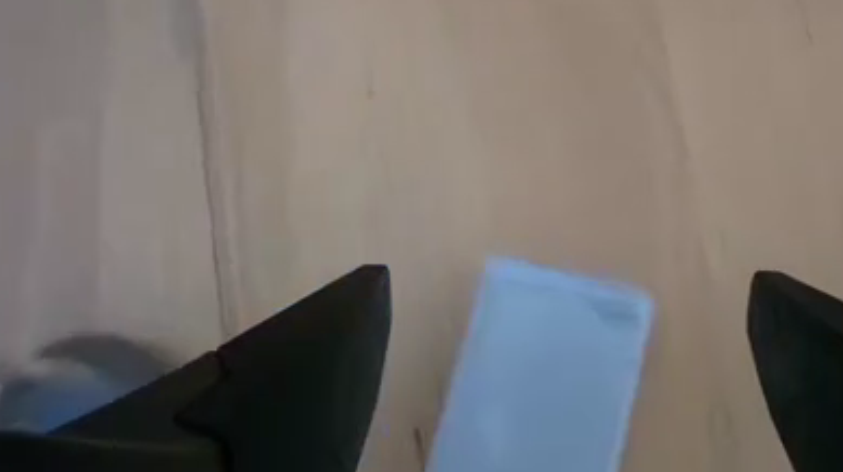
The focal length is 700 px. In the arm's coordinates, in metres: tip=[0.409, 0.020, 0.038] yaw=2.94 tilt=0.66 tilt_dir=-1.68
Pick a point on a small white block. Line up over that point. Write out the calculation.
Small white block: at (538, 397)
Spot straight below the gripper: (564, 317)
Gap right in the picture: about -0.005 m
Gap up in the picture: about -0.015 m
Picture right, in the arm's axes = (cos(yaw), sin(yaw)) = (cos(2.94), sin(2.94)) = (-0.980, 0.200)
Picture up, in the arm's axes = (-sin(yaw), cos(yaw)) = (-0.200, -0.980)
Move = gap right * picture right + gap up * picture up = -0.005 * (-0.980, 0.200) + (-0.015) * (-0.200, -0.980) = (0.008, 0.014) m
Target = tip + move = (0.409, 0.020) + (0.008, 0.014) = (0.417, 0.034) m
Length of the move = sqrt(0.008^2 + 0.014^2) = 0.016 m
Lined up already (within 0.02 m)? 0.016 < 0.02, so yes
